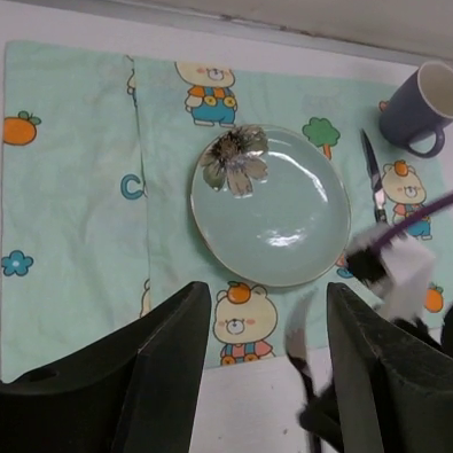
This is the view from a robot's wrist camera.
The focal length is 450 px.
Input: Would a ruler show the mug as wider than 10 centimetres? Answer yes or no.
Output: No
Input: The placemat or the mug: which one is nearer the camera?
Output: placemat
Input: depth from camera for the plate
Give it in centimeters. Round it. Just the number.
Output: 52
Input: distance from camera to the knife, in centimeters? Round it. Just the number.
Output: 61
